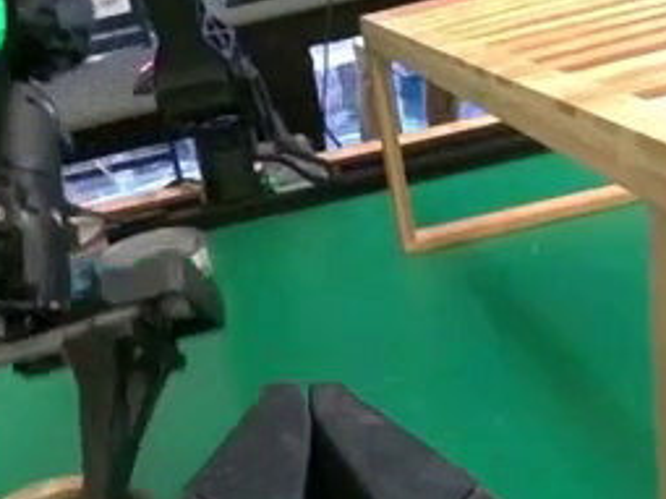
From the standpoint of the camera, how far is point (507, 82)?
1.035ft

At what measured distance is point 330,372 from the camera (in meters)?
0.489

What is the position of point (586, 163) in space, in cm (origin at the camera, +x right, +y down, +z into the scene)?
(7.4, -2.5, 26.3)

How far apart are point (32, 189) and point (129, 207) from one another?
46.8cm

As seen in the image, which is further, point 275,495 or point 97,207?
point 97,207

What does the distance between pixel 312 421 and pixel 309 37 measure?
4.145 ft

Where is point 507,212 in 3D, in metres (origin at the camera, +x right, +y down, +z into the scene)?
(0.129, -0.027, 0.659)

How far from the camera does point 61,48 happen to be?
0.376 meters

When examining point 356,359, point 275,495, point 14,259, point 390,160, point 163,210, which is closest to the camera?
point 275,495

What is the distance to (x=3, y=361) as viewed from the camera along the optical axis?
33.1 cm

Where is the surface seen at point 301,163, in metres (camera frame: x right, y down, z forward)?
(-0.033, -0.084, 0.835)

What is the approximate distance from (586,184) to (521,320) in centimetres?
24.3

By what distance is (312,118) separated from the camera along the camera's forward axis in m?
1.278

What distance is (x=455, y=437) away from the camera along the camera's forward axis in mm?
411

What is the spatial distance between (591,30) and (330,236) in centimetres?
35.7

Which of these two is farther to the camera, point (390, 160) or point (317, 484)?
point (390, 160)

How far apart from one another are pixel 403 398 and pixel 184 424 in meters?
0.120

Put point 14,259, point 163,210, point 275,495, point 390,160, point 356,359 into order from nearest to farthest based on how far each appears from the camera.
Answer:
point 275,495 → point 14,259 → point 356,359 → point 390,160 → point 163,210

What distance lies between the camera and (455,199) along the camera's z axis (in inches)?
29.04

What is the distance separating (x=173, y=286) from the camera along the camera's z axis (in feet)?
1.019

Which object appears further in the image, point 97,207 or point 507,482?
point 97,207

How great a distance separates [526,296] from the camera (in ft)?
1.772

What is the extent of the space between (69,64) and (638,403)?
31.3 centimetres
